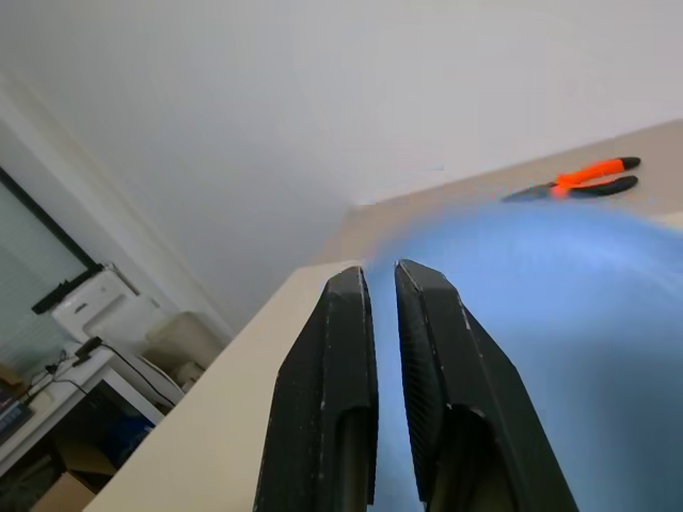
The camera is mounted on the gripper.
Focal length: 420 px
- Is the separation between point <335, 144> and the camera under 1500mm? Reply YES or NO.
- YES
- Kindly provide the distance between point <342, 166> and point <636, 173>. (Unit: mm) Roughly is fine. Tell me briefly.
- Approximately 492mm.
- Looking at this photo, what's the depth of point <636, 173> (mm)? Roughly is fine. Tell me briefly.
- Approximately 442mm.
